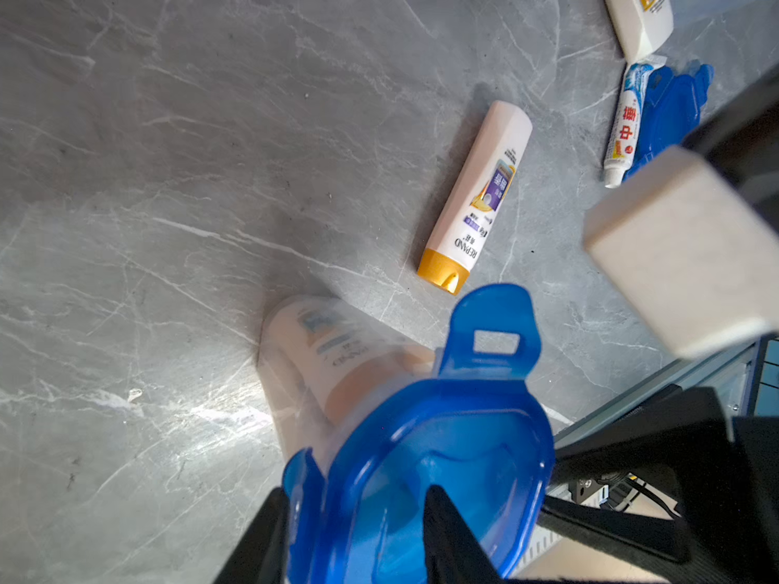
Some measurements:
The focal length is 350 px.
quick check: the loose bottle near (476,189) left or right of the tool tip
right
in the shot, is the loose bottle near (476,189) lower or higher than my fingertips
higher
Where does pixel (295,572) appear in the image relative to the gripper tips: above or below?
below
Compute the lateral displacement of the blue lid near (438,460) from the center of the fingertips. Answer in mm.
22 mm right
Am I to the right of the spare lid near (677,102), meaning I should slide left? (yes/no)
no
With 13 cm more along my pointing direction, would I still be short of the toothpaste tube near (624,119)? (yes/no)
yes
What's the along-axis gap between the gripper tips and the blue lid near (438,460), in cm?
0.7 cm
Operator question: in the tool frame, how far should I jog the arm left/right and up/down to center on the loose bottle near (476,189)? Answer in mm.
76 mm right; 49 mm up
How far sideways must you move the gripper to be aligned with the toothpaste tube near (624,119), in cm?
22.1 cm right
